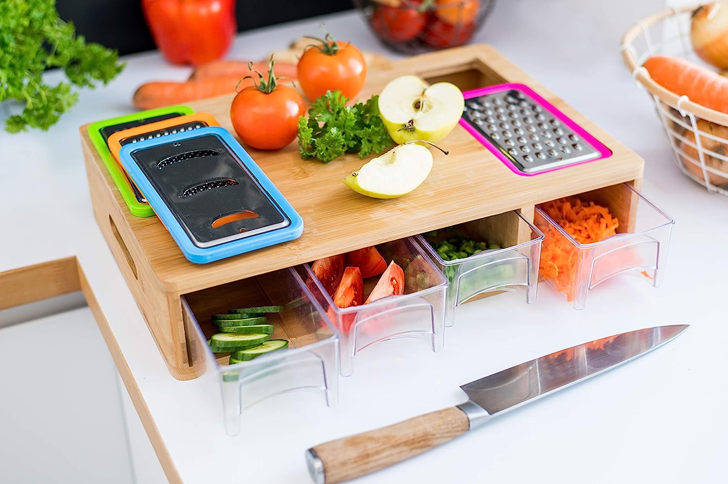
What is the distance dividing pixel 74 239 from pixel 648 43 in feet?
2.98

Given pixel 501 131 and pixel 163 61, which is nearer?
pixel 501 131

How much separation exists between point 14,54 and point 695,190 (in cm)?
105

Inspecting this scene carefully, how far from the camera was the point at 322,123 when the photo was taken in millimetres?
1095

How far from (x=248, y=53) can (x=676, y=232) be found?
0.91 m

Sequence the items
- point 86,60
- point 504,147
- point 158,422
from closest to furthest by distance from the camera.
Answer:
point 158,422 < point 504,147 < point 86,60

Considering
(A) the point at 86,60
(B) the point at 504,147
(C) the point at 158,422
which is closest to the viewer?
(C) the point at 158,422

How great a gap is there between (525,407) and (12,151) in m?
0.92

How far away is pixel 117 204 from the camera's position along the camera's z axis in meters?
0.93

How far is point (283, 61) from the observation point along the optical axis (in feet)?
4.76

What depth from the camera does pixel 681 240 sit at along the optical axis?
1.10 m

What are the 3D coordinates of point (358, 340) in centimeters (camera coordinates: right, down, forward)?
(-1, 11, 88)

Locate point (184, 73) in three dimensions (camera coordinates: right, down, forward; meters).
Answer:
(-0.34, -0.32, 1.55)

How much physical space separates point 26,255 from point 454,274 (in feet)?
1.87

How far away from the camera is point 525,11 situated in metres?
1.73

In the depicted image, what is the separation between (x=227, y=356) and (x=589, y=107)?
83 cm

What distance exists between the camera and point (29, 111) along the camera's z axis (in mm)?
1304

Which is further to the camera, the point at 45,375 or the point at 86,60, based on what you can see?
the point at 86,60

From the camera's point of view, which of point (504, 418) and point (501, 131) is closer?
point (504, 418)

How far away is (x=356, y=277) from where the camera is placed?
0.92 metres

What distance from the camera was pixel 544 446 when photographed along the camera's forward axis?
0.81 m

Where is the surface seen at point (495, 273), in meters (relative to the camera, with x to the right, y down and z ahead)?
(0.15, 0.04, 0.94)

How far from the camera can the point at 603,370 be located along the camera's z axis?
2.89ft
